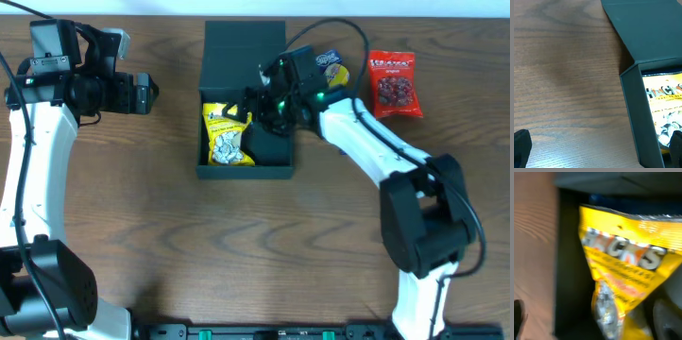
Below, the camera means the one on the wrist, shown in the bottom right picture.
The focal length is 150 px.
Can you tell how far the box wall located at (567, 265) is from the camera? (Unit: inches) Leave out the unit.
6.8
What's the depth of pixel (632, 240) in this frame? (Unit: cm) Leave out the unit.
12.5
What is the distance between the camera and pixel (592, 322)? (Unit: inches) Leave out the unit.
8.3
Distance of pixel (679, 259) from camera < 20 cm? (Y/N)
Y.
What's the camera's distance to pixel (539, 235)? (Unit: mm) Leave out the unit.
343
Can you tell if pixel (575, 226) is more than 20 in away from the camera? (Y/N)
N.
